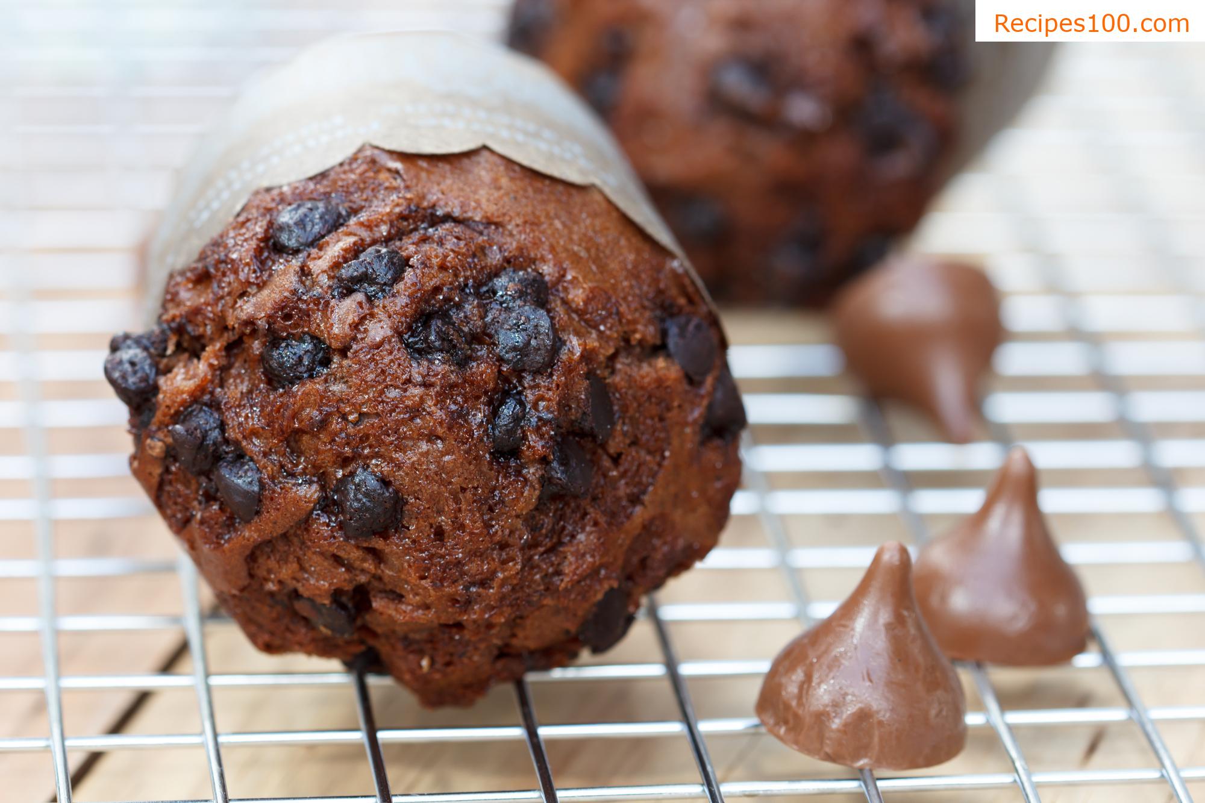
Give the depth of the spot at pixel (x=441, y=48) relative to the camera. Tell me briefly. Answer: The camera is 29.2cm from the spot at pixel (x=441, y=48).
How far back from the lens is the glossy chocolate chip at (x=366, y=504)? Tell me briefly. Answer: About 25.4cm.
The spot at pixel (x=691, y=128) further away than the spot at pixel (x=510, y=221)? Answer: yep
